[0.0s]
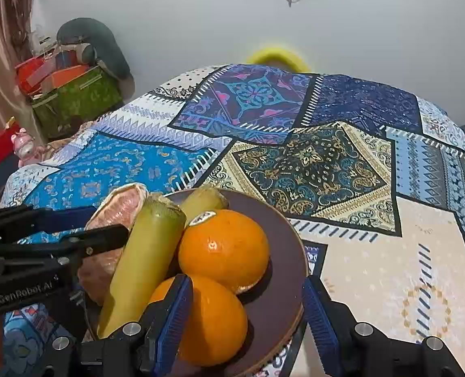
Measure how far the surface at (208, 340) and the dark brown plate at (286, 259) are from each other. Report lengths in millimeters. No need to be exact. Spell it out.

ninety-eight millimetres

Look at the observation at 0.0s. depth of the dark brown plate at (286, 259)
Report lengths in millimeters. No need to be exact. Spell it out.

one hundred ninety-three millimetres

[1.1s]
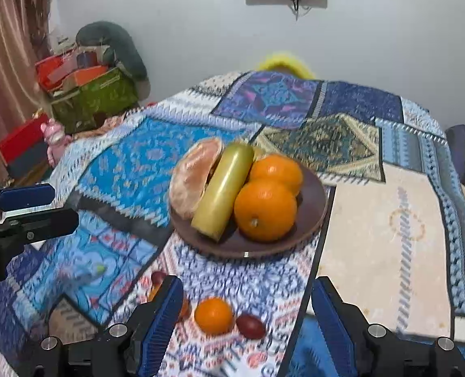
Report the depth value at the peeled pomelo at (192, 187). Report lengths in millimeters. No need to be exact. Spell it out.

two hundred ninety-six millimetres

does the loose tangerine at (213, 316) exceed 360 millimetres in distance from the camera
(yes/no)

no

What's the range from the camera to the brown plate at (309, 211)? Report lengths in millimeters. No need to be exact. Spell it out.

two hundred eighty-three millimetres

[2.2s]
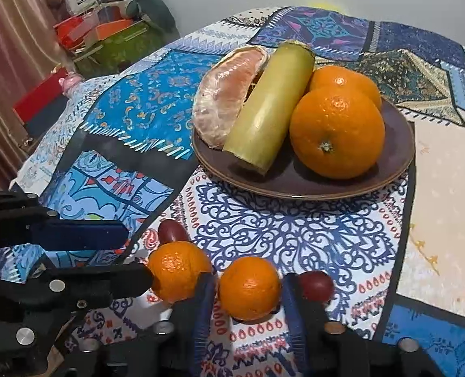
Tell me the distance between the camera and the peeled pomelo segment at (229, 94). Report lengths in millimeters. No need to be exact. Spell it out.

two hundred one millimetres

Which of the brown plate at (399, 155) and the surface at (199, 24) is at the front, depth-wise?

the brown plate at (399, 155)

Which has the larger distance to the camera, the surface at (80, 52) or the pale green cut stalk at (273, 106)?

the surface at (80, 52)

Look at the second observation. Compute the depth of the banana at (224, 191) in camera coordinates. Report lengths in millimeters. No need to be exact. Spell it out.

two hundred sixty-three millimetres

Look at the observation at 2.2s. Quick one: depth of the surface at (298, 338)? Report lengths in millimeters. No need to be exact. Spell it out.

seventy-one millimetres

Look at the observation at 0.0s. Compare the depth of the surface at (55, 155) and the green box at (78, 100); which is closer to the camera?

the surface at (55, 155)

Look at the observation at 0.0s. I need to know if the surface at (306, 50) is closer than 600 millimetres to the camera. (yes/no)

no

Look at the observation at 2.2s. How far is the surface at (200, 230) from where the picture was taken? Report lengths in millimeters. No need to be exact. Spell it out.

one hundred sixty-eight millimetres

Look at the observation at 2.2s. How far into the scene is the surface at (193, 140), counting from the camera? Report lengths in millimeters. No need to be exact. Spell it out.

two hundred seven millimetres

